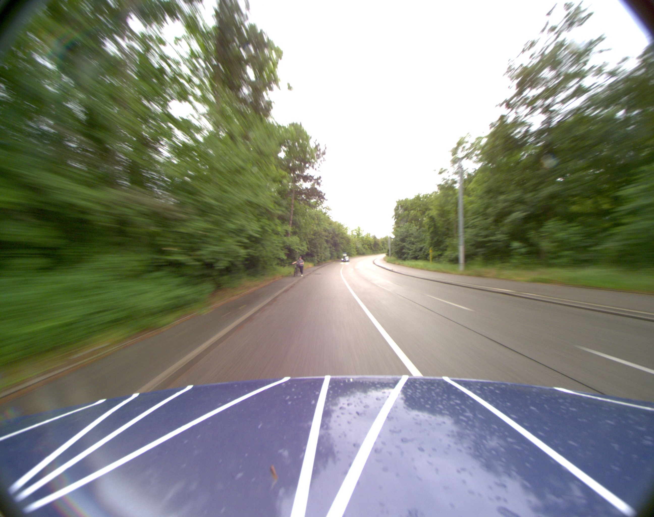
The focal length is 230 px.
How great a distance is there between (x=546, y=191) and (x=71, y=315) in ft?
65.5

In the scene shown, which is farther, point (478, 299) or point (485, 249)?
point (485, 249)

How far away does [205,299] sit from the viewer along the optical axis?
280 inches

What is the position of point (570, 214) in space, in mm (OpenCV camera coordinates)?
(17459, -3338, 16527)

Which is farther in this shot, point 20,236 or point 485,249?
point 485,249

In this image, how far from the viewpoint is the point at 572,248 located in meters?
13.9

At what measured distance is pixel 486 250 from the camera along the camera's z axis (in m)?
17.5

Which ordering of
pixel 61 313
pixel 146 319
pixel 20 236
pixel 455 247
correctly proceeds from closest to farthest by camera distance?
pixel 61 313 < pixel 146 319 < pixel 20 236 < pixel 455 247

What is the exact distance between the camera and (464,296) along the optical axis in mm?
9381

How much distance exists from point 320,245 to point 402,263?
13.3 m

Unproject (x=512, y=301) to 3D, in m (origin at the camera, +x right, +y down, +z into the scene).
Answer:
(6.54, 1.42, 8.17)

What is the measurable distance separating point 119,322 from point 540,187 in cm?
2025

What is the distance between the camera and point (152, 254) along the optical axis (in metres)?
6.40

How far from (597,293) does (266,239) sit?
13.6m

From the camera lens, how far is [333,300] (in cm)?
913

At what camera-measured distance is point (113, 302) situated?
3.89 m

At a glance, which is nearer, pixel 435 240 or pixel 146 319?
pixel 146 319

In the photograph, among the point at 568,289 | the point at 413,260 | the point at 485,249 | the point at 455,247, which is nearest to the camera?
the point at 568,289

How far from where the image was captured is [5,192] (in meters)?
4.58

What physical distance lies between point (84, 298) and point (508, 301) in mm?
11443

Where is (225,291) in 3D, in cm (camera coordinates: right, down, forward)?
(-427, 128, 954)

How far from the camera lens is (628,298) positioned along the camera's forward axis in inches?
285

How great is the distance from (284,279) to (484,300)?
40.5 ft
